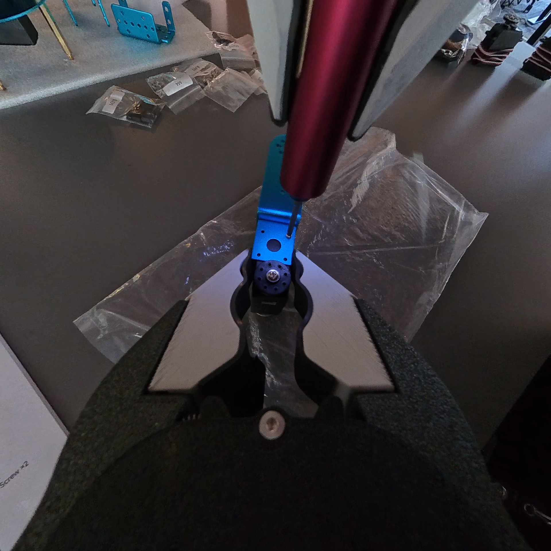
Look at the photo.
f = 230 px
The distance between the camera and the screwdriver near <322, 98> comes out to 2.6 in.
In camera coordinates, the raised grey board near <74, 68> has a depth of 9.1 in.
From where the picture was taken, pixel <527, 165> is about 10.5 in away.
